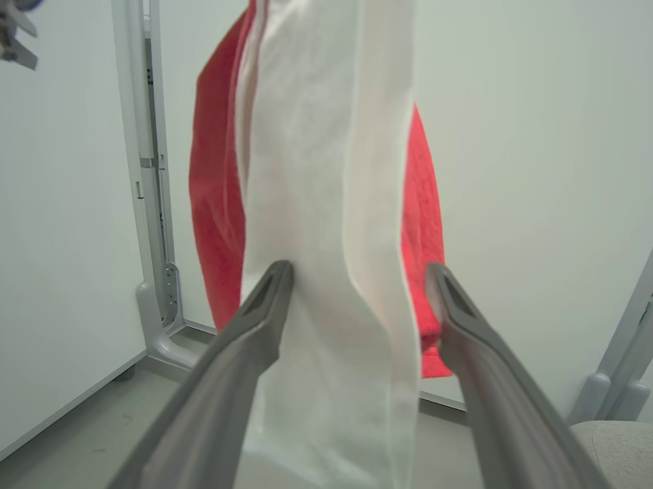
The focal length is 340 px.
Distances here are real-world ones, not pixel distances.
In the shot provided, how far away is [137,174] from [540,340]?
842 millimetres

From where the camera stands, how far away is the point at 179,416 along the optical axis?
63 millimetres

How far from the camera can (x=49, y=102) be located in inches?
19.53

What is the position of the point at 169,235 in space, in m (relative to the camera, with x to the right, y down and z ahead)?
(-0.383, -0.022, 0.833)

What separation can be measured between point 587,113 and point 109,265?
2.847 ft

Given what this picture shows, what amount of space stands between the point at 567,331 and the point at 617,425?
0.817 feet

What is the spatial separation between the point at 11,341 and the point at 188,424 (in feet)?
2.17

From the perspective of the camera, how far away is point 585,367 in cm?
59.1

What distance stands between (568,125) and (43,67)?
78.5cm

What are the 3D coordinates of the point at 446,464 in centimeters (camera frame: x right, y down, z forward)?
(24.2, 44.7, 65.2)

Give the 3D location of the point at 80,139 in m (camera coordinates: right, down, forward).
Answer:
(-0.400, -0.171, 0.553)

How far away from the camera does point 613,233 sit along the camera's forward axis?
51.5cm

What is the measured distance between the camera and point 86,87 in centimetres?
54.0

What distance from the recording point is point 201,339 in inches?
37.10

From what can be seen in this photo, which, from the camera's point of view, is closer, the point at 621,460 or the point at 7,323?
the point at 621,460

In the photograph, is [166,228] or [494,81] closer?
[494,81]

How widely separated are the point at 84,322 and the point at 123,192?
0.824ft

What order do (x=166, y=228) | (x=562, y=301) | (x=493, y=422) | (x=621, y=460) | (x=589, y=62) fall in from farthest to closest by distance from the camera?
(x=166, y=228), (x=562, y=301), (x=589, y=62), (x=621, y=460), (x=493, y=422)

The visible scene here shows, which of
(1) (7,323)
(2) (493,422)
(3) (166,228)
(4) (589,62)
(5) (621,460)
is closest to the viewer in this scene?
(2) (493,422)

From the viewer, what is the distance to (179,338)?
0.94 metres

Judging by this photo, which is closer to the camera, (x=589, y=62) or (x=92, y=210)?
(x=589, y=62)

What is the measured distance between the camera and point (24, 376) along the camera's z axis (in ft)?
1.80

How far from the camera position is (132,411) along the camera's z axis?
0.73 metres
